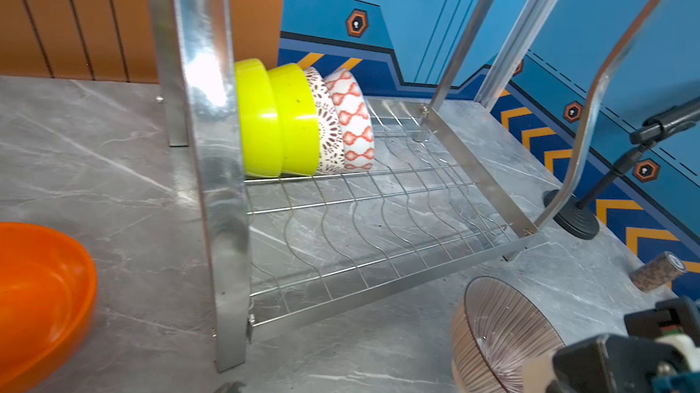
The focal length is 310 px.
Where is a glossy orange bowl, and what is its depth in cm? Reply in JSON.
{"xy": [30, 270], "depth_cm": 21.0}
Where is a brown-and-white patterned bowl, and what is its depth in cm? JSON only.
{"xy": [502, 332], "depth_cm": 28.8}
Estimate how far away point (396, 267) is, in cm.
37.9
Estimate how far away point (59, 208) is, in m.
0.28
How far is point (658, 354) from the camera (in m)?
0.11
